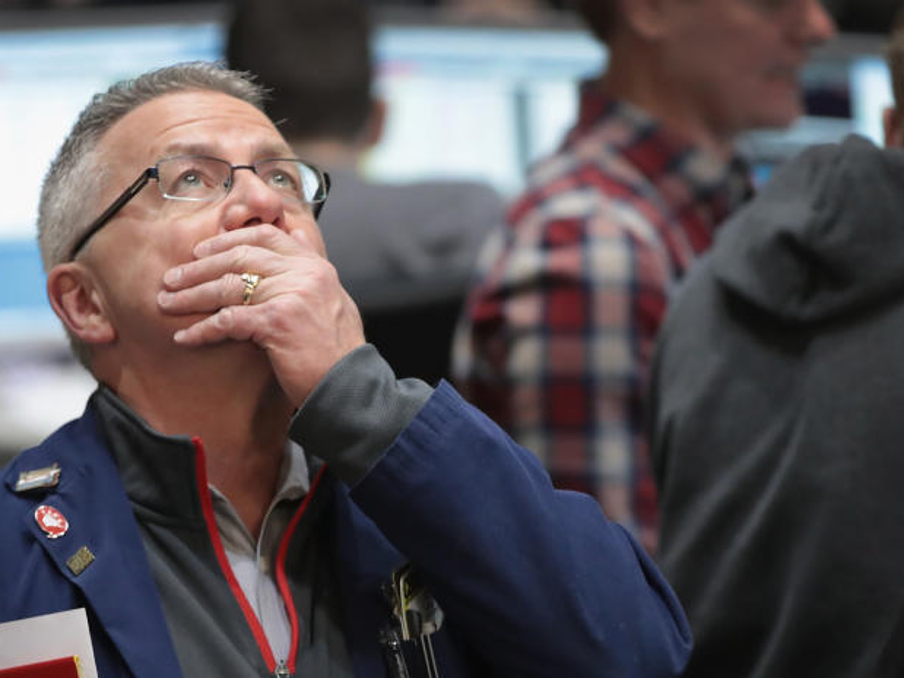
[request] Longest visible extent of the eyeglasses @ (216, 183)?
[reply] Approximately 0.5 ft
